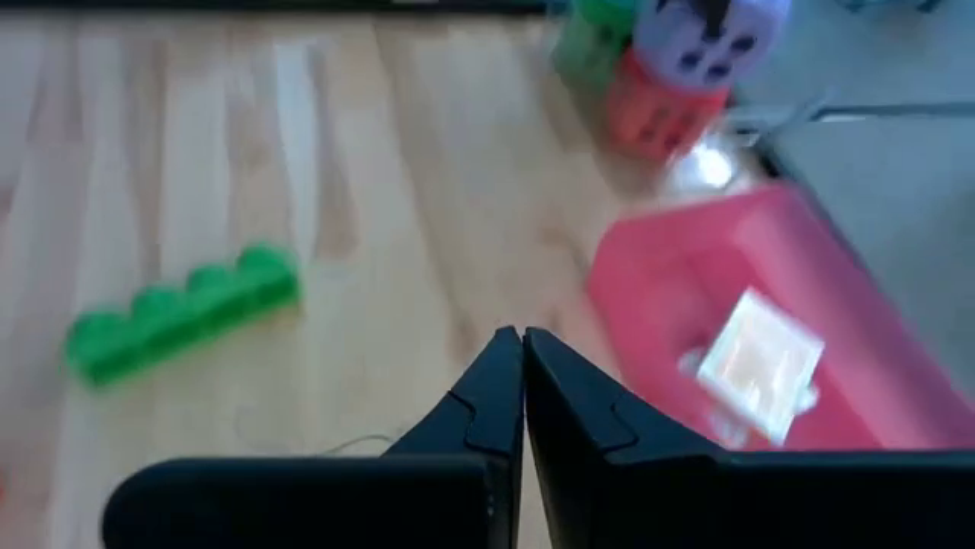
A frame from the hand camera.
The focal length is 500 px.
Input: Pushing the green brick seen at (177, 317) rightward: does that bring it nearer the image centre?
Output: yes
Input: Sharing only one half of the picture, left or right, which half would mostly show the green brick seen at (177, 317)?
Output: left
